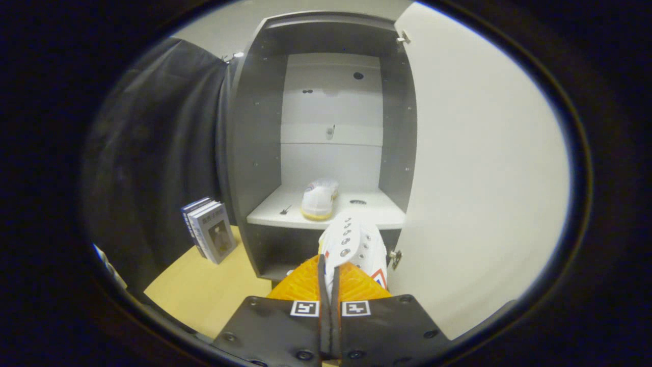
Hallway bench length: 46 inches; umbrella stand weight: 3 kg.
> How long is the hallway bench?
46 inches
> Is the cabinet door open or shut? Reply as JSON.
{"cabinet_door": "open"}
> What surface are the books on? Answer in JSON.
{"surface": "pale wooden tabletop"}
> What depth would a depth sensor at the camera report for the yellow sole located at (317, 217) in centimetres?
31.5 cm
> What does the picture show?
A gripper holds a white shoe in front of a grey cabinet with another shoe on its shelf, beside a few books on a pale wooden surface.
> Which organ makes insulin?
The pancreas
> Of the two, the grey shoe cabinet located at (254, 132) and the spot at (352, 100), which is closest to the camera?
The grey shoe cabinet located at (254, 132)
